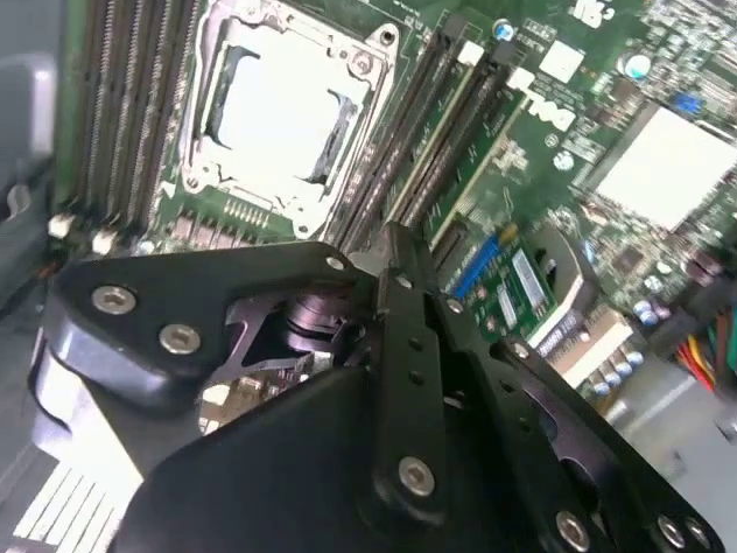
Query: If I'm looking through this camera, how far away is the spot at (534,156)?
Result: about 8.0 in
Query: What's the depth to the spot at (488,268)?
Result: about 8.7 in
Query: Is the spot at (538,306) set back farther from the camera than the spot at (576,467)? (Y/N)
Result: Y
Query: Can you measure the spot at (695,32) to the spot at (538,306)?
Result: about 4.8 in
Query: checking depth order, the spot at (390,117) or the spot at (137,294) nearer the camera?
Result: the spot at (137,294)
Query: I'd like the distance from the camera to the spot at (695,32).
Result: about 6.8 in
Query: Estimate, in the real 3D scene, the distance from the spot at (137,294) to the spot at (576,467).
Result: about 3.8 in
